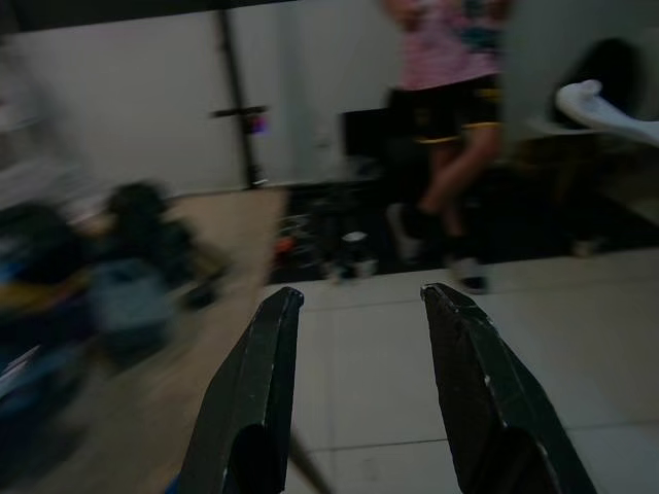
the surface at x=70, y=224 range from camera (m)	0.350
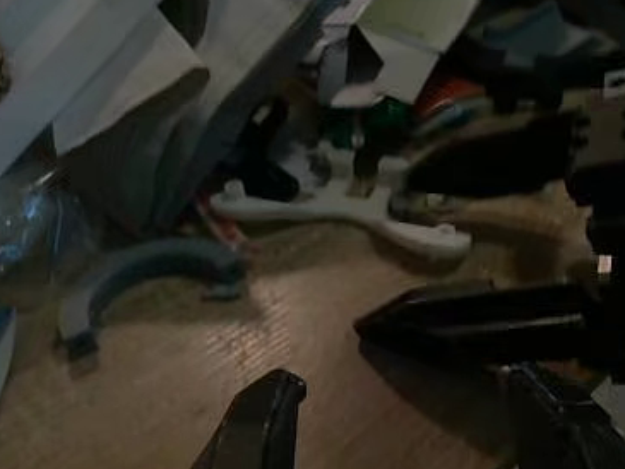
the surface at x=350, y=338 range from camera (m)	0.236
